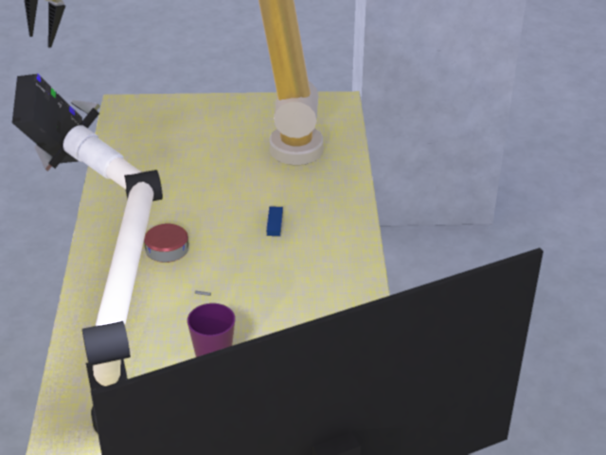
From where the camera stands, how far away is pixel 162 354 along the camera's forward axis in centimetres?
182.6

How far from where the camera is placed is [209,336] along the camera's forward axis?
171.8 cm

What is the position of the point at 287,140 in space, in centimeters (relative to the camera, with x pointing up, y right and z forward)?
(18.6, -3.4, 226.7)

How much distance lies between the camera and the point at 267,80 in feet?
14.01

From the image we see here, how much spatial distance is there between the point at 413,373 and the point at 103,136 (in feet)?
4.10

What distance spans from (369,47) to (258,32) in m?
1.56

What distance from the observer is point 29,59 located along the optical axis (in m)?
4.39

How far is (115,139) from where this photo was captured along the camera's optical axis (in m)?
2.35

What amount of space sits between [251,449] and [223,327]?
1.781 feet

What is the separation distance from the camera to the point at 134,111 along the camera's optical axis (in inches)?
96.06

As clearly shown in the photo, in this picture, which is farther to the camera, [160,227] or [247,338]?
[160,227]

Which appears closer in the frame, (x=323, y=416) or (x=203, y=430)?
(x=203, y=430)

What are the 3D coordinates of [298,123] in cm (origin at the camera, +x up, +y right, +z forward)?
(21.8, -0.9, 221.5)

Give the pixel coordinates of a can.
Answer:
(166, 243)

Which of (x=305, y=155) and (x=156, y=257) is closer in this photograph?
(x=156, y=257)

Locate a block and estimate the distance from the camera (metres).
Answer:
(275, 221), 2.098 metres

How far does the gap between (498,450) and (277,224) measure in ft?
3.53

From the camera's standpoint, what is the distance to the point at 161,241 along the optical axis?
2014 mm

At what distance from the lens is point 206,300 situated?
6.354 ft
